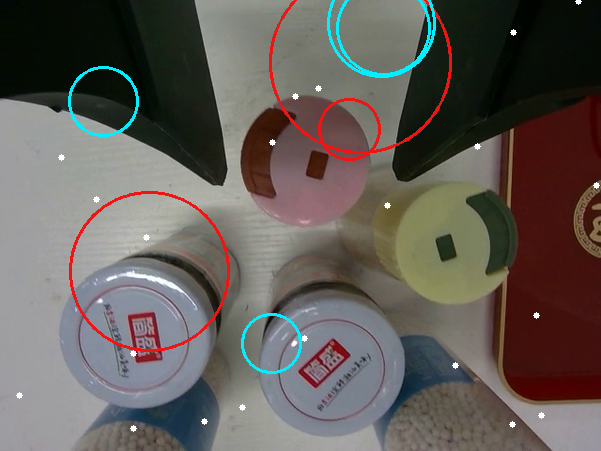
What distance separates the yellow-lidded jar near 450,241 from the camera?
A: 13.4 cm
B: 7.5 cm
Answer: A: 13.4 cm
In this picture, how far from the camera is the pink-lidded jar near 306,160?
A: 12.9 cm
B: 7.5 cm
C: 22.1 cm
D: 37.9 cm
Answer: A: 12.9 cm
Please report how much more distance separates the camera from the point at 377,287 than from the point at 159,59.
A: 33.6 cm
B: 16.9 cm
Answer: B: 16.9 cm
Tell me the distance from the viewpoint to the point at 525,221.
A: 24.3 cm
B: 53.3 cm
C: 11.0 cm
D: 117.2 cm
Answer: A: 24.3 cm
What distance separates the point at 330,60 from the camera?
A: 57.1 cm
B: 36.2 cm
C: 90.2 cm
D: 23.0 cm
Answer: D: 23.0 cm
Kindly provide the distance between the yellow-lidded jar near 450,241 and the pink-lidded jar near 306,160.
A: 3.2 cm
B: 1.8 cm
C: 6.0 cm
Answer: C: 6.0 cm
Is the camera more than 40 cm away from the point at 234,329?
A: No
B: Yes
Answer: A: No
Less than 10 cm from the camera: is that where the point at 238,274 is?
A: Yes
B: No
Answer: B: No
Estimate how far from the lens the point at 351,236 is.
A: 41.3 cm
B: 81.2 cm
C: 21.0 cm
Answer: C: 21.0 cm
